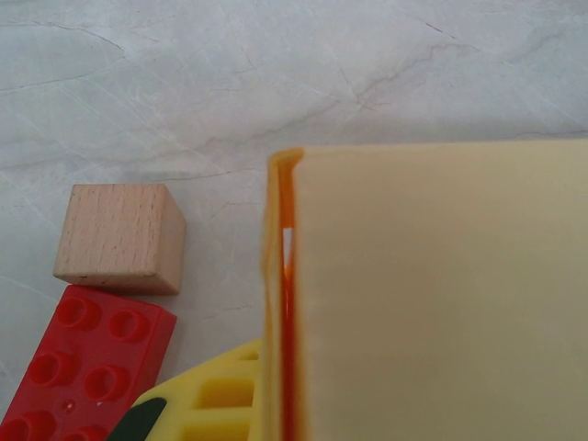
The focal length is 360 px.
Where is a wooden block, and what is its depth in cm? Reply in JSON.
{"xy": [121, 245], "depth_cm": 10.5}
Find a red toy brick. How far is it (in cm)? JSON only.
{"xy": [98, 356], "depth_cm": 10.2}
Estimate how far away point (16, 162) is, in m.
0.15
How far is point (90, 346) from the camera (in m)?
0.10
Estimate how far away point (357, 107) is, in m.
0.17
